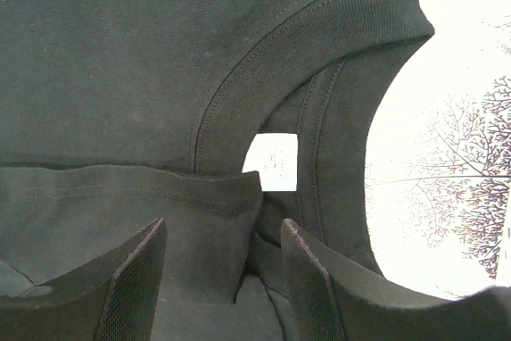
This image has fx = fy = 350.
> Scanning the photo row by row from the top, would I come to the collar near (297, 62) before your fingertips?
Yes.
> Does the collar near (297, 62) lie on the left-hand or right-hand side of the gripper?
Right for the collar near (297, 62).
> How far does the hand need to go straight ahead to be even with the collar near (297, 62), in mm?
I'd say 62 mm.
